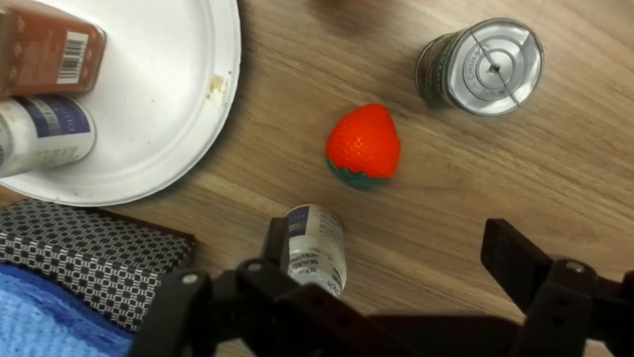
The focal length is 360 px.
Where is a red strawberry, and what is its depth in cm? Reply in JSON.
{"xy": [364, 141], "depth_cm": 20.7}
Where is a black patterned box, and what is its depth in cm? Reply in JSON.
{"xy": [93, 248], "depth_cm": 21.5}
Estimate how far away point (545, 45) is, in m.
0.228
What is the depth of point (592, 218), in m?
0.259
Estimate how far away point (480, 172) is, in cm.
25.1
